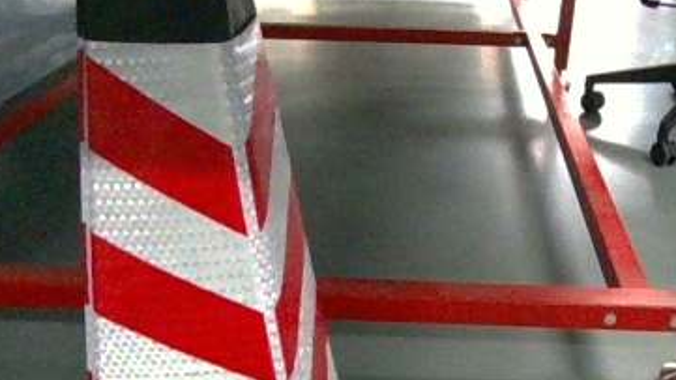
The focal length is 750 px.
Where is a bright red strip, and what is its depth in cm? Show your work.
Location: (133, 131)
Endpoints: (84, 100), (241, 198)
Size in the image = √((241 - 84)² + (198 - 100)²) = 185 px
Actual size ≈ 12.1 cm
Depth = focal length × actual size / size in the image = 750 × 12.1 / 185 = 49.1 cm
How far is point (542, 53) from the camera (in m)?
1.80
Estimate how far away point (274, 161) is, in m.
0.59
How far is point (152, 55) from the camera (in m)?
0.49
